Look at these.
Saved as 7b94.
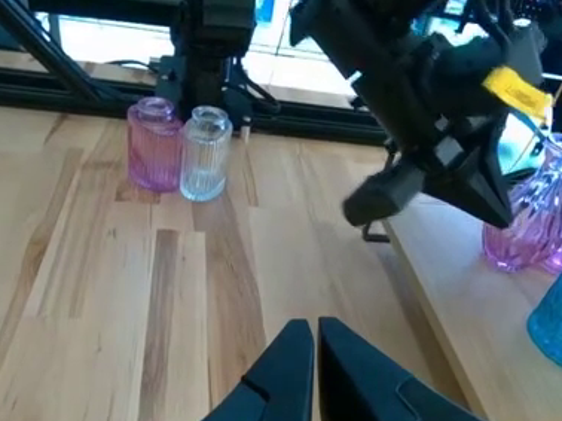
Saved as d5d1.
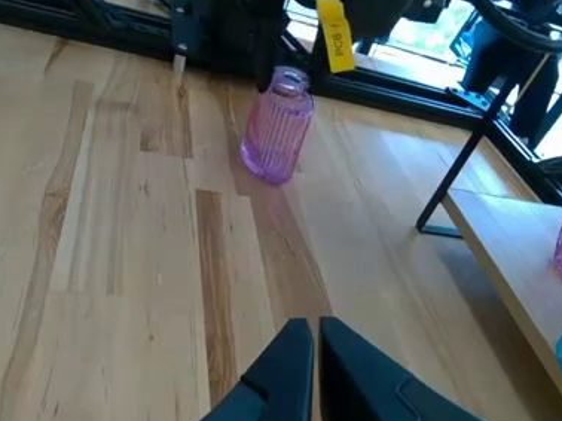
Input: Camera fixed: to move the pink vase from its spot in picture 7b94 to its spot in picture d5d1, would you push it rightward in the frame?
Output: yes
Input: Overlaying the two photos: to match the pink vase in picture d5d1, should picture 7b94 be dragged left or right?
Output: right
